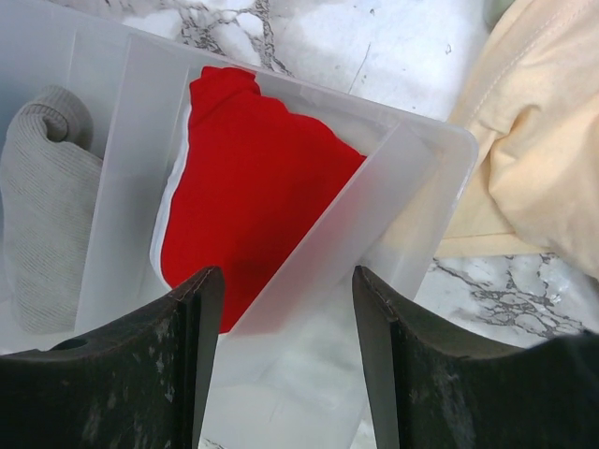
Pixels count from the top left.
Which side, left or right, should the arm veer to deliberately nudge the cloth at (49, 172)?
Left.
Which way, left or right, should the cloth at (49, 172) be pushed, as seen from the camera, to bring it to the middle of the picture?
Right.
